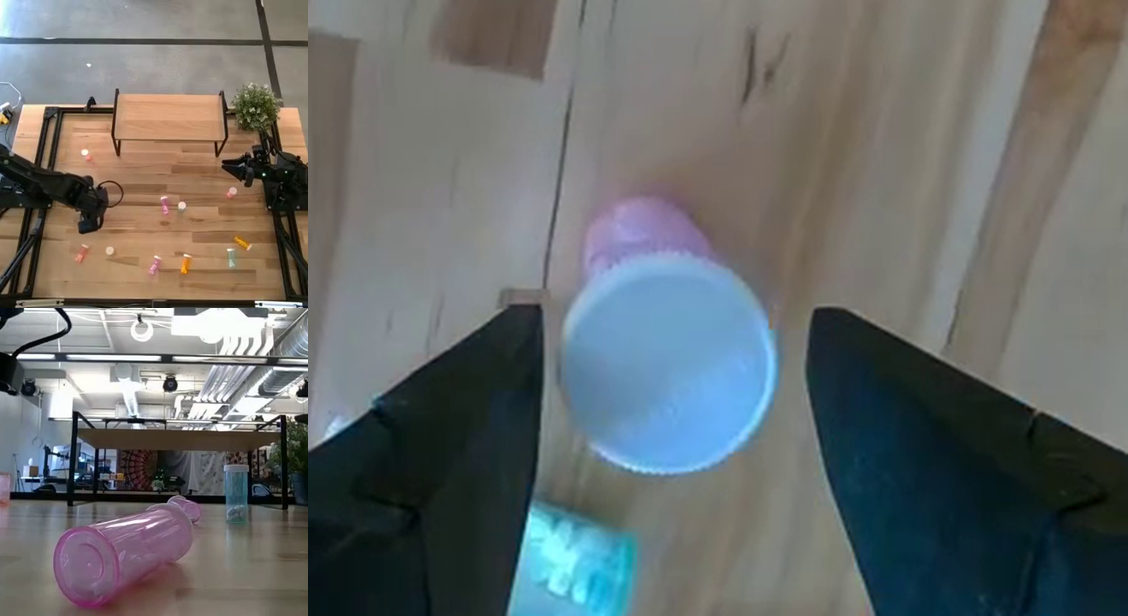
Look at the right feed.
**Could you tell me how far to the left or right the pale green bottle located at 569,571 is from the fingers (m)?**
Should be 0.019 meters to the left.

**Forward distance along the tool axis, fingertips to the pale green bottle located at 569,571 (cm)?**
That'd be 2.8 centimeters.

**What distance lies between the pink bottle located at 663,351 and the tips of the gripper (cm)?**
Roughly 1.2 centimeters.

